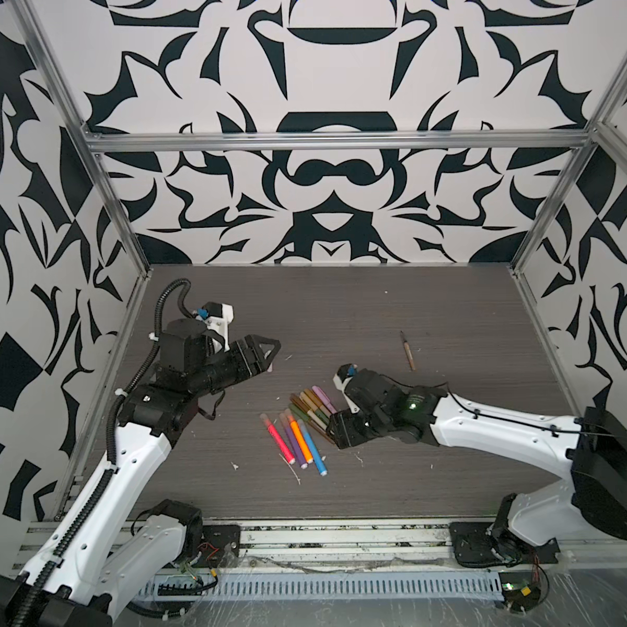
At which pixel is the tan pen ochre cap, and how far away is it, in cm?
(408, 349), 103.0 cm
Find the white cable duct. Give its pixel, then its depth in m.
(321, 584), 0.713 m
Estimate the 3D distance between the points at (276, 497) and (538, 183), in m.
1.02
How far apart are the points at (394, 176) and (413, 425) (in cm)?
70.1
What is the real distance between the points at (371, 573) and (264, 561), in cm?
19.8
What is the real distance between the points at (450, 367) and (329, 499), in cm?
44.5
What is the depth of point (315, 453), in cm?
85.7
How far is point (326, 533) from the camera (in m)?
0.78
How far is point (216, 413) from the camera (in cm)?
64.8
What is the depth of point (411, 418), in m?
0.58
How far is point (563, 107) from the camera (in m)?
0.91
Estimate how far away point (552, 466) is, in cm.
46.9
